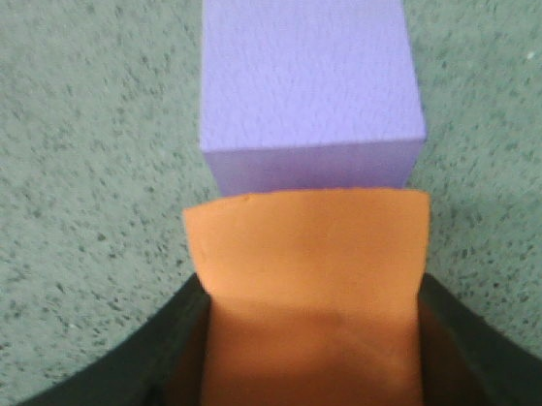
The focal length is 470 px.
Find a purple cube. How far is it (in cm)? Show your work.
Position in the image: (311, 98)
Opposite edges: (202, 90), (417, 90)
Span in pixels = 417 - 202 = 215 px
Real span ≈ 5.9 cm
Depth = focal length × real span / span in pixels = 470 × 5.9 / 215 = 12.9 cm
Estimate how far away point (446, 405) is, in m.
0.088
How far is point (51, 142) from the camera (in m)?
0.194
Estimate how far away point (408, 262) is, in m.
0.107
